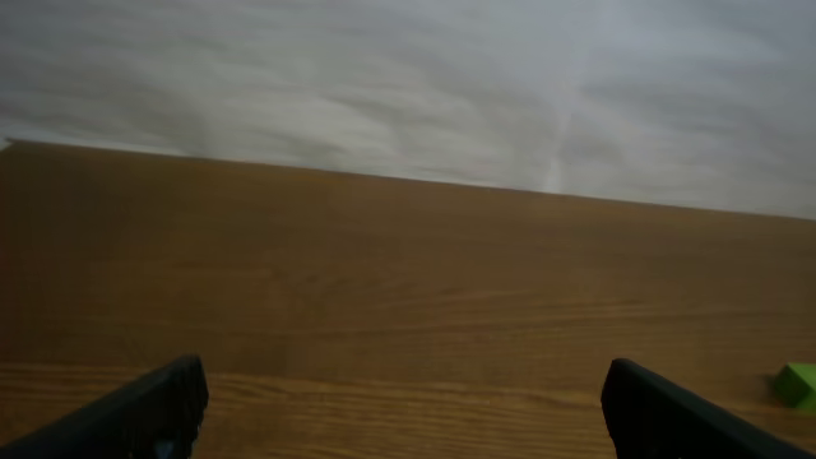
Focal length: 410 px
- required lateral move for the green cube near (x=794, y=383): Right
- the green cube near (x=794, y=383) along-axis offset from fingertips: 18.1cm
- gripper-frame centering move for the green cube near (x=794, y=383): Right: 31.5cm, then down: 18.4cm
